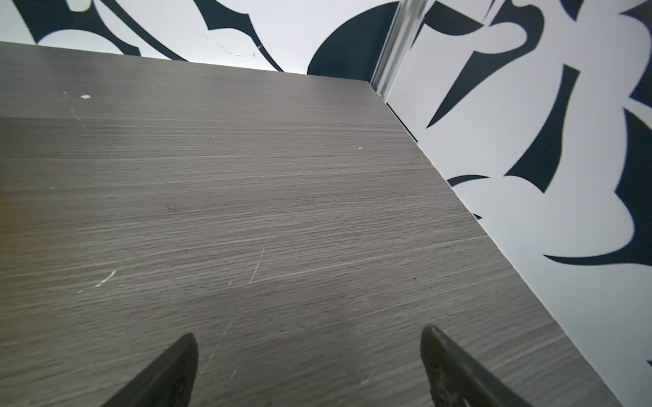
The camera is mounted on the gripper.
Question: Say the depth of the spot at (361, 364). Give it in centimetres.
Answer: 14.0 cm

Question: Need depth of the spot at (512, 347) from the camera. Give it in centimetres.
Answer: 17.0 cm

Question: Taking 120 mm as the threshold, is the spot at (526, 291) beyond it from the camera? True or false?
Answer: true

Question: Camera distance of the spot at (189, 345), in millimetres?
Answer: 85 mm

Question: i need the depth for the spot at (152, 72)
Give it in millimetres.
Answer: 305 mm

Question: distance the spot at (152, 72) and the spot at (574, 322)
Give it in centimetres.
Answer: 55.7 cm

